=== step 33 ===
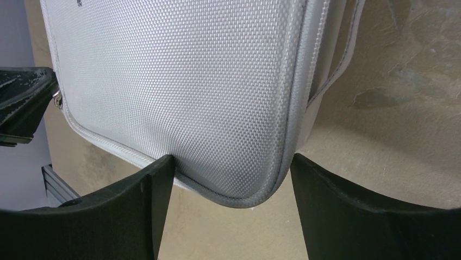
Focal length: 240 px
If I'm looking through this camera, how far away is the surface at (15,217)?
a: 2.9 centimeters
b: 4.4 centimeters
b
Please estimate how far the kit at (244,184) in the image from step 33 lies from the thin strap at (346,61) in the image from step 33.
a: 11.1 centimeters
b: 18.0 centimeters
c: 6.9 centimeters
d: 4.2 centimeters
a
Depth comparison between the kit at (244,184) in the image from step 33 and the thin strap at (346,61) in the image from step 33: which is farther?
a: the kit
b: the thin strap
b
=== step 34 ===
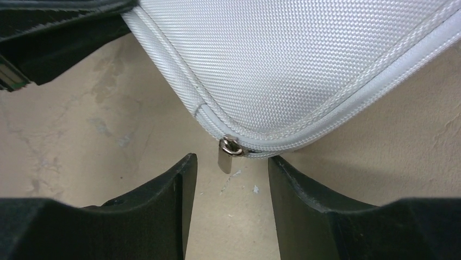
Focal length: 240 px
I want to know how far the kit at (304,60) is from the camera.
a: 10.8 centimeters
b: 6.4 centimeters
a
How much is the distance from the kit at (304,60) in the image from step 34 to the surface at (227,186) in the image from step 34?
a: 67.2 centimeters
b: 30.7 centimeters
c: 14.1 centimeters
c
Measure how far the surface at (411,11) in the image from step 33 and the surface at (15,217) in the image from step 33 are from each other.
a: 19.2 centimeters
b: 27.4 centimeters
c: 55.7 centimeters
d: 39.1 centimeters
a
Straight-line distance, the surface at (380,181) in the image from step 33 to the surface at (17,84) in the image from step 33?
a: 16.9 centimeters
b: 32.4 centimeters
b
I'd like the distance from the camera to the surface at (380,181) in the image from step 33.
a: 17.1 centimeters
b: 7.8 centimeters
a
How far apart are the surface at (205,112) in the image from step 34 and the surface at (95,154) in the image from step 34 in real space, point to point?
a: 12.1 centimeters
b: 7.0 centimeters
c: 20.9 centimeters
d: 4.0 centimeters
c
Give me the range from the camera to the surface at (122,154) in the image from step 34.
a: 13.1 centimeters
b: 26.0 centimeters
b
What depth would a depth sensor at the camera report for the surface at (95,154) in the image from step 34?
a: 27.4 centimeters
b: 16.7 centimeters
a
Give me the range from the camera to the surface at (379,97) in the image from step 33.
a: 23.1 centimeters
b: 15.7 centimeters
b
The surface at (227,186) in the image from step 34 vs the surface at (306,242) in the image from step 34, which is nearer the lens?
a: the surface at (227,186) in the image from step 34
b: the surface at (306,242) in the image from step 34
b
